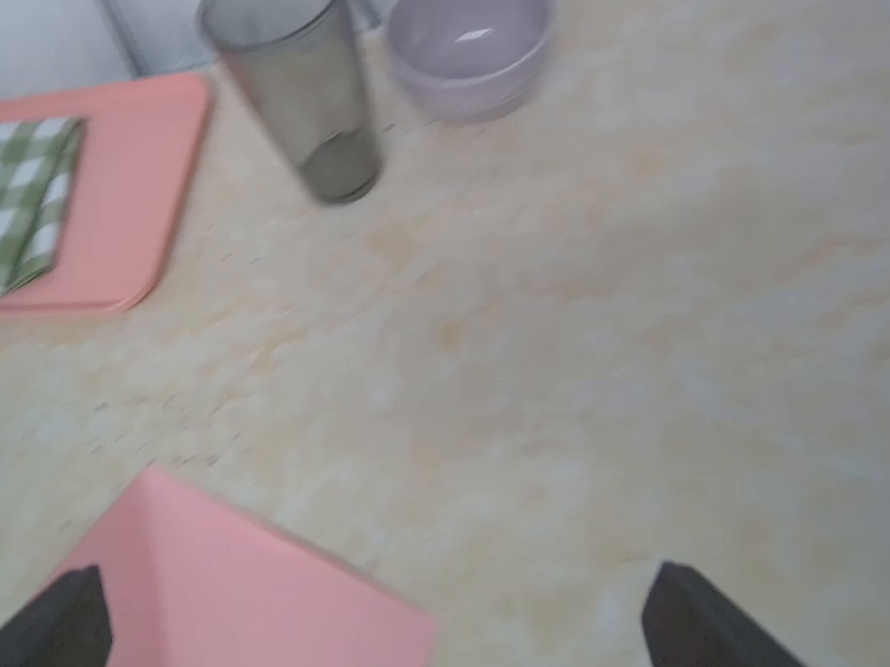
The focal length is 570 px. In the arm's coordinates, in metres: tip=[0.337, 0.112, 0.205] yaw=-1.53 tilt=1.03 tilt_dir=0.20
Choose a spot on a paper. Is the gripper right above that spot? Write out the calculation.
Paper: pixel (249, 615)
Going straight down, the gripper lands at: (492, 615)
Gap right in the picture ≈ -0.119 m
Gap up in the picture ≈ -0.001 m
Picture right, in the arm's axes = (cos(yaw), sin(yaw)) = (cos(-1.53), sin(-1.53)) = (0.041, -0.999)
Picture up, in the arm's axes = (-sin(yaw), cos(yaw)) = (0.999, 0.041)
Move = gap right · picture right + gap up · picture up = -0.119 · (0.041, -0.999) + (-0.001) · (0.999, 0.041) = (-0.006, 0.119) m
New position = tip + move = (0.337, 0.112) + (-0.006, 0.119) = (0.331, 0.231) m
Length of the move = √((-0.006)² + 0.119²) = 0.119 m
Lined up (within 0.02 m)? 0.119 ≥ 0.02, so no
